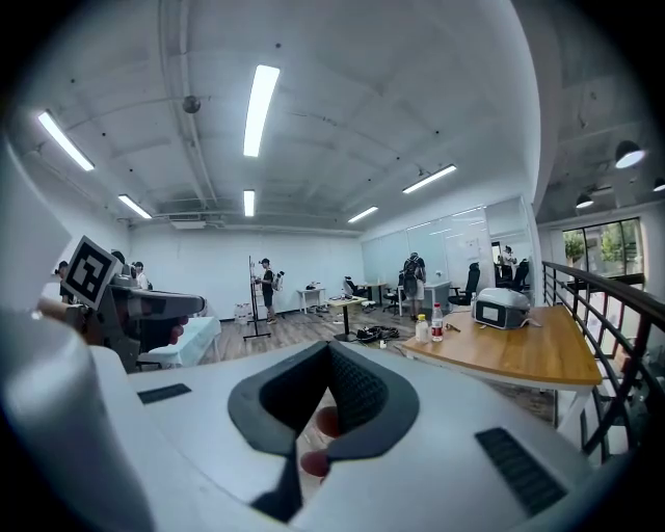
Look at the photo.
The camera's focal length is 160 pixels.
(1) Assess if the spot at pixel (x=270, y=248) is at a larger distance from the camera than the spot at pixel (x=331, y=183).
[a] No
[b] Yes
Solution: [b]
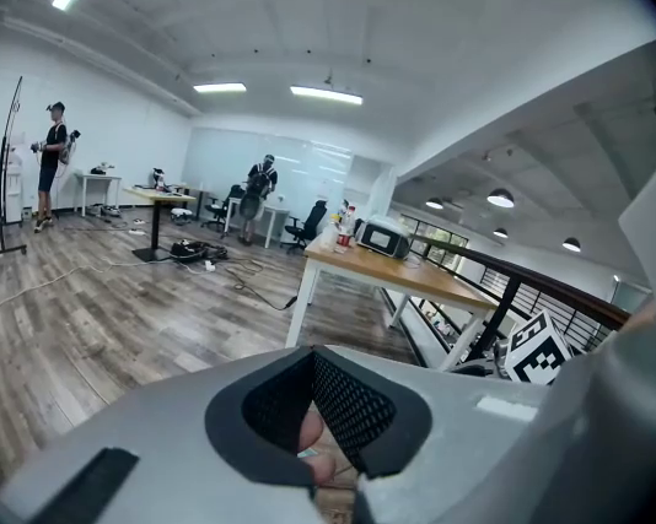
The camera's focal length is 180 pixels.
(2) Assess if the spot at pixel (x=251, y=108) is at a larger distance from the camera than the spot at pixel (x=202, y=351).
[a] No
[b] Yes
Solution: [b]
